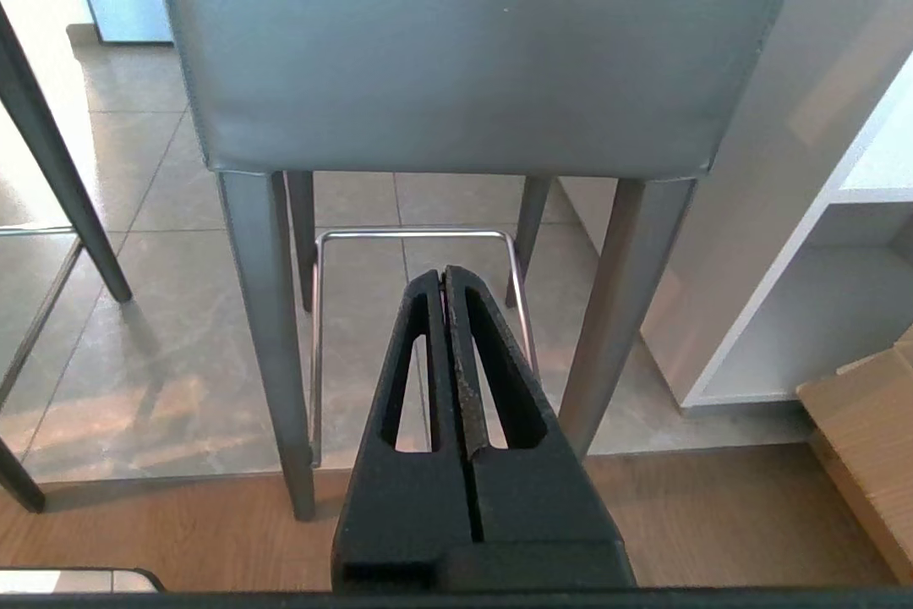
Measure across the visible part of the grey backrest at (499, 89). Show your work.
Physical size ≈ 38.1 cm
Edges: (188, 89), (741, 89)
Size in the image = 741 - 188 = 553 px
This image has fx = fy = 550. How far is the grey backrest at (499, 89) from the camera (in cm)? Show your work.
Depth = focal length · physical size / size in the image = 550 · 38.1 / 553 = 37.9 cm
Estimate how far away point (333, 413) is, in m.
0.908
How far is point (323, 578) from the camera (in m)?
0.728
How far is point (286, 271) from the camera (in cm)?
49.9
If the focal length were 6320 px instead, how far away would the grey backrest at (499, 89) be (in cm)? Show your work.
Depth = focal length · physical size / size in the image = 6320 · 38.1 / 553 = 435.4 cm
